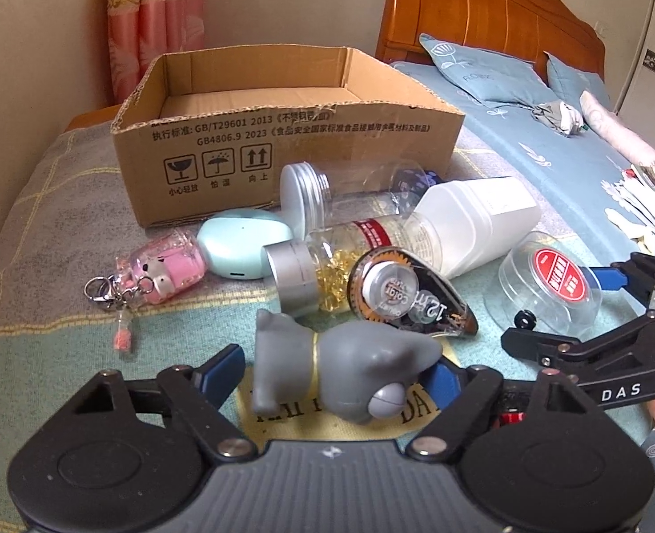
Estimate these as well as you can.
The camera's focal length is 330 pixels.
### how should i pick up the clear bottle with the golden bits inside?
grip it gently around the middle and don't squeeze hard, since it's lying under other things.

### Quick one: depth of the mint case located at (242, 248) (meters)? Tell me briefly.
About 0.176 m.

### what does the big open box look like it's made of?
brown corrugated cardboard

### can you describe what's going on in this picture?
a black gripper is reaching over a towel-like cloth covered with small items, including clear containers, a pink keychain and a grey animal-shaped thing. an open box sits behind them, and there's a bed with blue bedding in the background.

